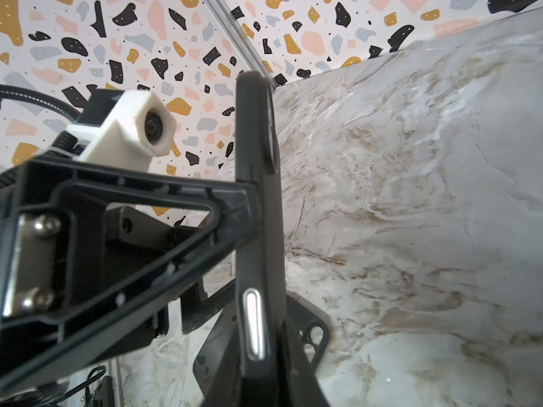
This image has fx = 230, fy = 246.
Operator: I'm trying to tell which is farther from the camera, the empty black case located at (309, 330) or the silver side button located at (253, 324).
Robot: empty black case
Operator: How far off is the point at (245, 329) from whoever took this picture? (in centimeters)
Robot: 6.7
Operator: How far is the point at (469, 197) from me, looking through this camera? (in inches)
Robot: 8.7
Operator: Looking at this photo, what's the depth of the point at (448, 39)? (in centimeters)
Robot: 35.1
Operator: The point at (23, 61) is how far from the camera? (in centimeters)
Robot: 42.0
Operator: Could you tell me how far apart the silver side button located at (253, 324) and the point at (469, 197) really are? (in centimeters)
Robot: 24.7
